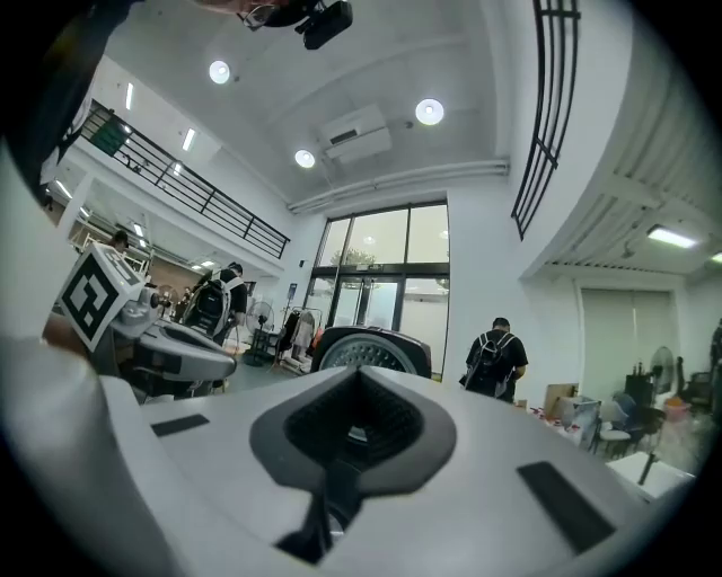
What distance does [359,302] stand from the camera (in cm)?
376.3

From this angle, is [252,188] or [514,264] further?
[252,188]

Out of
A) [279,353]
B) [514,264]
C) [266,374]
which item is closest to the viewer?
[514,264]

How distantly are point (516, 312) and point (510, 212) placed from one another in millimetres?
1943

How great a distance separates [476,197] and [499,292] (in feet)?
6.752

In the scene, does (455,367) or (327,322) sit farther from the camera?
(327,322)

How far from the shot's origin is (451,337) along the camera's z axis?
2.558 meters

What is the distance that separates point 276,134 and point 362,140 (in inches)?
88.83

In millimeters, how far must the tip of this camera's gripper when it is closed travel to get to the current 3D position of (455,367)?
2987

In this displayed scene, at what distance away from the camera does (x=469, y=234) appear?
2.871m

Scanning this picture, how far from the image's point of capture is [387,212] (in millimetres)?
4282

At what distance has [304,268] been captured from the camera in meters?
4.574

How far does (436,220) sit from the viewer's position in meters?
3.552

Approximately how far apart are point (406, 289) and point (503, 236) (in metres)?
2.125

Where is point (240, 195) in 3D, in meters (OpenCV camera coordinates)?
(-3.240, -2.377, 3.672)

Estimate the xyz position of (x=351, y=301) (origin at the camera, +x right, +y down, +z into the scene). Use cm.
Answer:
(-25.4, 39.0, 389.1)

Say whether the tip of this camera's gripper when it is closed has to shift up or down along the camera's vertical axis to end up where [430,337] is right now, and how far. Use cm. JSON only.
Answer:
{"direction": "down", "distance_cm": 90.5}

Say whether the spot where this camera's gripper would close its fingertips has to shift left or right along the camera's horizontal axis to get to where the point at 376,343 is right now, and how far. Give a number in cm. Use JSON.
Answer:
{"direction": "right", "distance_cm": 3.5}

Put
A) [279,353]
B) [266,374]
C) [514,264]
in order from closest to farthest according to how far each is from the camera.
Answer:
[514,264] → [266,374] → [279,353]

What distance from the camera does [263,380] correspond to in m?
2.590

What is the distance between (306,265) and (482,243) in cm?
421.3

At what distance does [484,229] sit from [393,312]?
7.939 feet

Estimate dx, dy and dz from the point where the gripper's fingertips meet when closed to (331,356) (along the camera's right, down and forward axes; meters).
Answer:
(-0.067, 0.116, 0.272)

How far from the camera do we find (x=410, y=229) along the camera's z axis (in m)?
3.782

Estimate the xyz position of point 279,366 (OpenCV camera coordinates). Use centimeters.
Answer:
(-198.5, 196.7, 360.2)

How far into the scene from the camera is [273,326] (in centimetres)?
423.7

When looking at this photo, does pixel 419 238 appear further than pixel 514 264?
Yes
